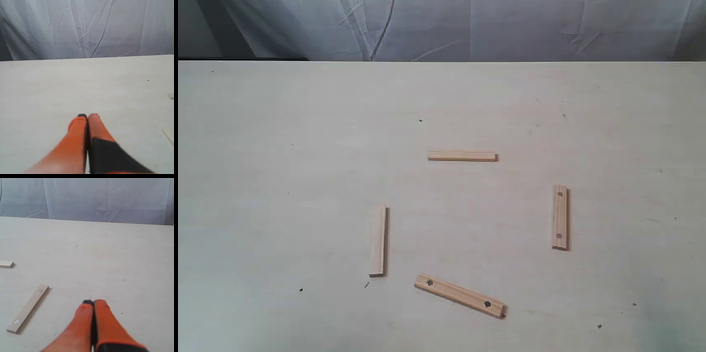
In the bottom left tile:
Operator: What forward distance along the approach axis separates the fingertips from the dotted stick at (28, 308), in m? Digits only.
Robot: 0.192
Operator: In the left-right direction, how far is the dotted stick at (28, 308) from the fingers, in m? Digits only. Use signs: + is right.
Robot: -0.116
